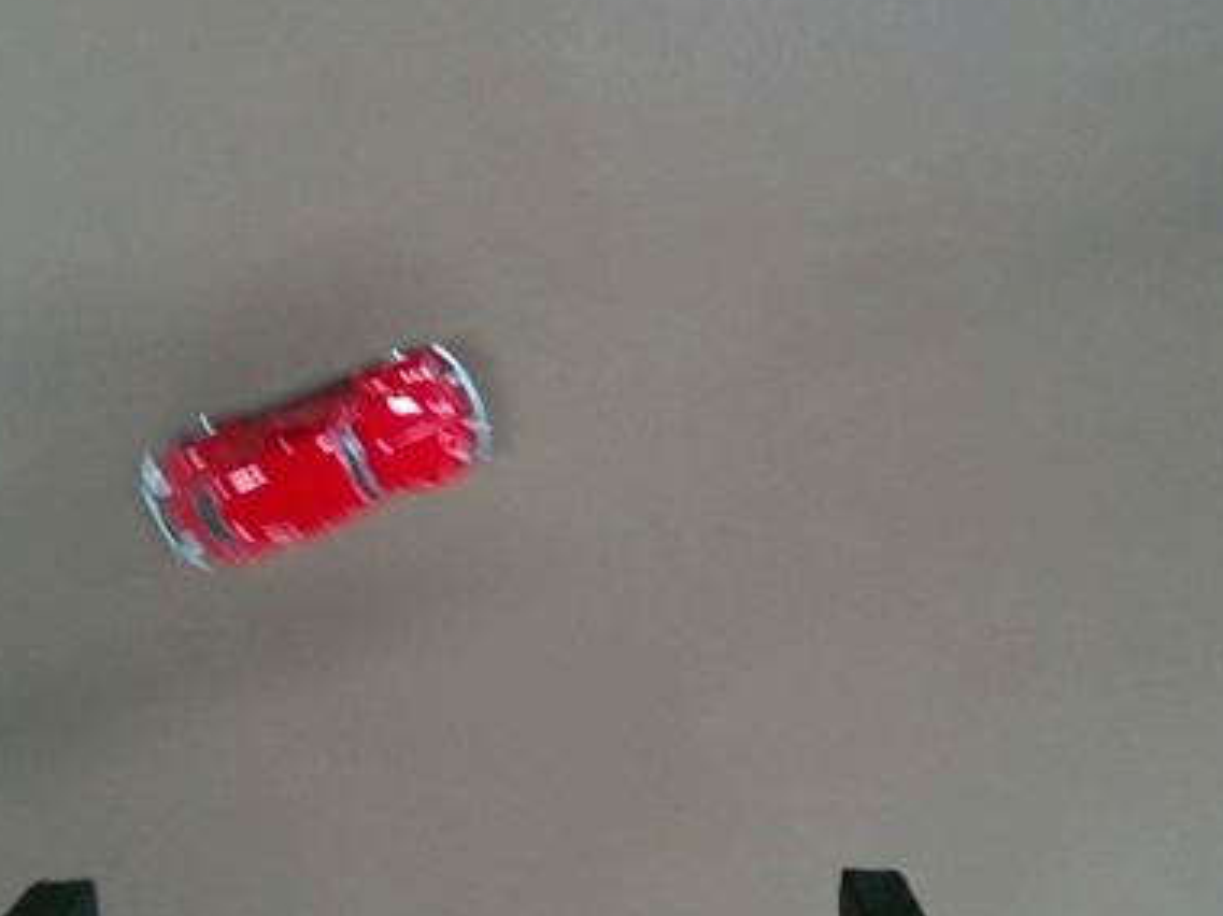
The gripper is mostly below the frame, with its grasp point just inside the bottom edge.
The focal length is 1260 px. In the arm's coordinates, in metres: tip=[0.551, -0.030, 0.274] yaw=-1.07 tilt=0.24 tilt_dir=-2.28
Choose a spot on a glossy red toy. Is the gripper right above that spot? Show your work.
Glossy red toy: pixel (269, 478)
Spot straight below the gripper: (452, 363)
Gap right in the image ≈ -0.062 m
Gap up in the image ≈ -0.031 m
Image right, in the arm's axes = (cos(yaw), sin(yaw)) = (cos(-1.07), sin(-1.07)) = (0.480, -0.877)
Image up, in the arm's axes = (-sin(yaw), cos(yaw)) = (0.877, 0.480)
Move = gap right × image right + gap up × image up = -0.062 × (0.480, -0.877) + (-0.031) × (0.877, 0.480) = (-0.057, 0.039) m
Target = tip + move = (0.551, -0.030) + (-0.057, 0.039) = (0.494, 0.009) m
Distance to move = √((-0.057)² + 0.039²) = 0.069 m
Lined up (within 0.02 m)? 0.069 ≥ 0.02, so no
